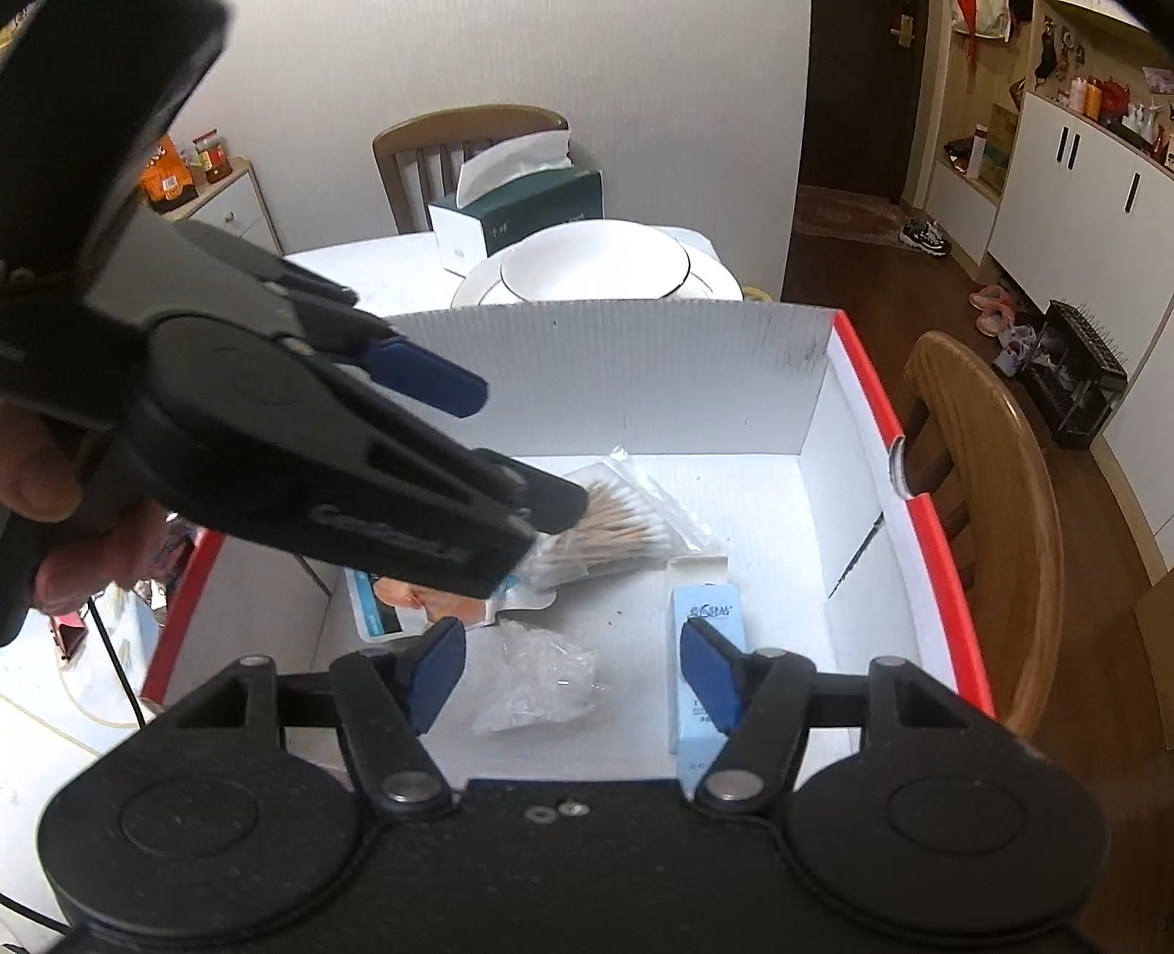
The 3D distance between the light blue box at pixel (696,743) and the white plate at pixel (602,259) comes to 298 mm.
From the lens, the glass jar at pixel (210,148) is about 875 mm away.
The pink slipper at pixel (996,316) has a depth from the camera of 1572 mm.
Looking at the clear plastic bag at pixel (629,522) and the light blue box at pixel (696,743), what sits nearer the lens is the light blue box.
